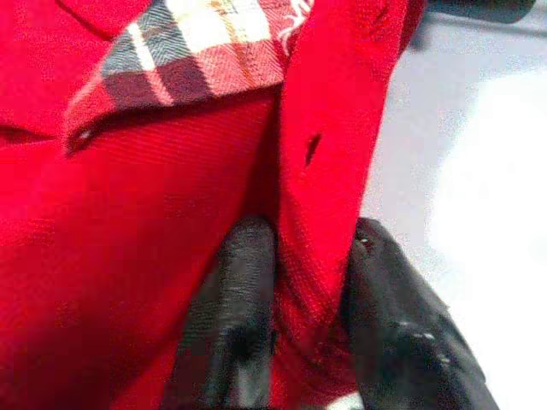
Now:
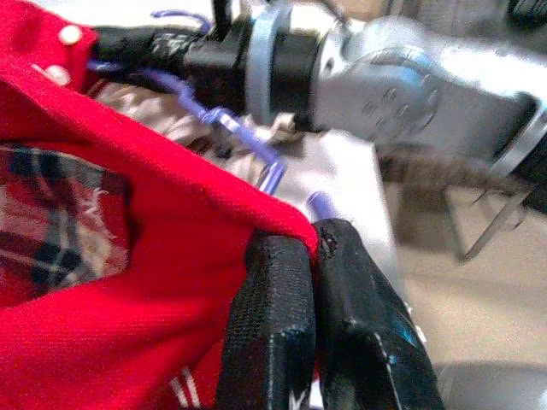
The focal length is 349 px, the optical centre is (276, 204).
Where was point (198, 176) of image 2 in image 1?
moved
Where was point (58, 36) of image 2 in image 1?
out of view
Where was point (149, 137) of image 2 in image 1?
moved
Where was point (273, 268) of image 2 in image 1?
on the gripper
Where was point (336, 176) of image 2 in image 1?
out of view
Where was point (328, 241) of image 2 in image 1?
on the gripper
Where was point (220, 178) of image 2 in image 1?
moved
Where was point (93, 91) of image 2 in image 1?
out of view
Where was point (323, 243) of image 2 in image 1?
on the gripper
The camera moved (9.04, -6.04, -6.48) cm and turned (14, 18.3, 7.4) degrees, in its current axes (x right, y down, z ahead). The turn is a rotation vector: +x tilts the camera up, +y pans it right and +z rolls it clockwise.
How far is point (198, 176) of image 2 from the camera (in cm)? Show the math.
Same point in image 1: it moved, so can't triangulate
Depth ≈ 7.9 cm
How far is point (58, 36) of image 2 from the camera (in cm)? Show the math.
Same point in image 1: out of view, so can't triangulate
Depth ≈ 22.4 cm
